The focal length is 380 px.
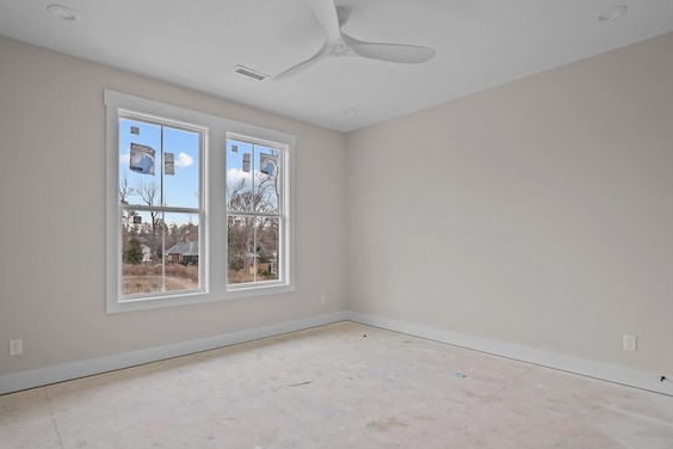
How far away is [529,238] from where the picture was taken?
150 inches

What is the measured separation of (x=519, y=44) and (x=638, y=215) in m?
1.72

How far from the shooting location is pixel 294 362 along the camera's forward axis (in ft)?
11.9

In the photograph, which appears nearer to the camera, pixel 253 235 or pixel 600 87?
pixel 600 87

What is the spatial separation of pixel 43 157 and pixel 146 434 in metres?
2.36

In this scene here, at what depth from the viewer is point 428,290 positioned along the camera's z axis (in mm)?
4598

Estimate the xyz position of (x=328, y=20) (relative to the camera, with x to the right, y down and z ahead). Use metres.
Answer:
(-0.05, -1.25, 2.35)

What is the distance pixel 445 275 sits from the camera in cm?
445

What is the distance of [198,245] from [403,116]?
300 centimetres

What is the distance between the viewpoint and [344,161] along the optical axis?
5.63 meters

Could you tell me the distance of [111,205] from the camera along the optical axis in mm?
3351

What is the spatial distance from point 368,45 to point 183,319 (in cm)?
309

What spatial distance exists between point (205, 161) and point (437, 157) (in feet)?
8.82

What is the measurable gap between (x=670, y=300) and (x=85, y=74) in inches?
204

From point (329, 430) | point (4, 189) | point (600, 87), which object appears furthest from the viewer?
point (600, 87)

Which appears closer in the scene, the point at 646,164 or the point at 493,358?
the point at 646,164

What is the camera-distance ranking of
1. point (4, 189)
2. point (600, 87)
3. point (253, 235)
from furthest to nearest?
point (253, 235)
point (600, 87)
point (4, 189)

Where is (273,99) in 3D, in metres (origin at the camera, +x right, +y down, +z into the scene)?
(-0.72, -1.42, 4.31)

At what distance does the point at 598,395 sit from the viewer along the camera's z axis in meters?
2.95

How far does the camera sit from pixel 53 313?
3002 millimetres

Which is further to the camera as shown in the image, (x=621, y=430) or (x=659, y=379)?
(x=659, y=379)

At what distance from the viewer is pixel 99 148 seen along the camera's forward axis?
331 cm

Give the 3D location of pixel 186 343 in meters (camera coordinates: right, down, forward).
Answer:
(-1.56, 1.23, 3.80)
